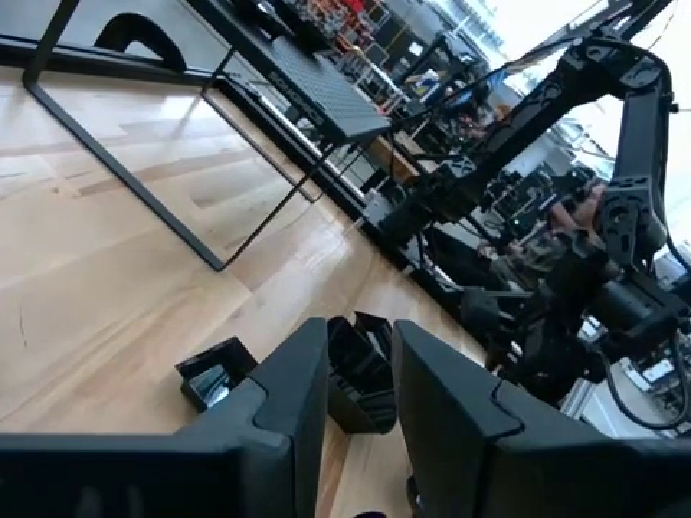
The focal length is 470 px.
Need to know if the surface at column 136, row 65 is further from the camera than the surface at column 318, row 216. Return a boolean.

False

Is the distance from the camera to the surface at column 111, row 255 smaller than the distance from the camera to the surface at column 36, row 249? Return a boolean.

False

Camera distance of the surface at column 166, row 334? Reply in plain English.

The surface at column 166, row 334 sits about 12.0 inches away.

